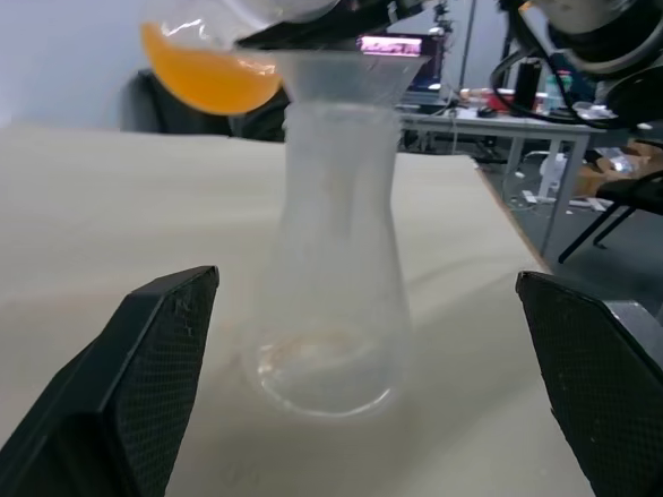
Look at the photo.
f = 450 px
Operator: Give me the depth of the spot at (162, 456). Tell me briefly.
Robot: 2.7in from the camera.
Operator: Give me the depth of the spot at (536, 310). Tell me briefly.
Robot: 3.7in from the camera.
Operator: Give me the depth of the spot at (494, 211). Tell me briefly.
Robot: 18.9in from the camera.
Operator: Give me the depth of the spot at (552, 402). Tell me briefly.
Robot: 3.5in from the camera.
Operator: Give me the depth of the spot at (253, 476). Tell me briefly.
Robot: 6.8in from the camera.
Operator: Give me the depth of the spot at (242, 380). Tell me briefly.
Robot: 8.6in from the camera.
